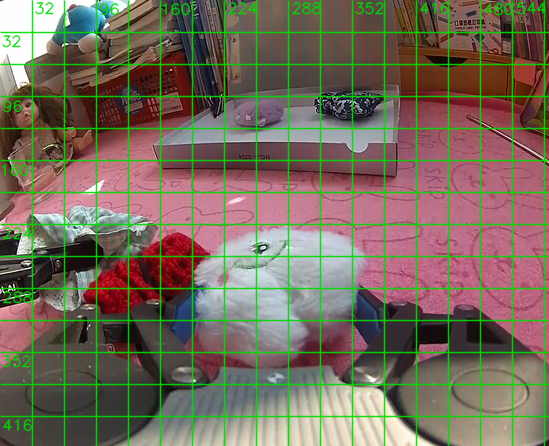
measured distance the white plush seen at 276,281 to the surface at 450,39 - 508 millimeters.
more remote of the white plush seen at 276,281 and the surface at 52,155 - The surface at 52,155.
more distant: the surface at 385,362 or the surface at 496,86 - The surface at 496,86.
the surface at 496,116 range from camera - 358 millimeters.
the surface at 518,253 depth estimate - 169 millimeters.
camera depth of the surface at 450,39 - 374 millimeters.
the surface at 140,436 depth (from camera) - 38 millimeters.
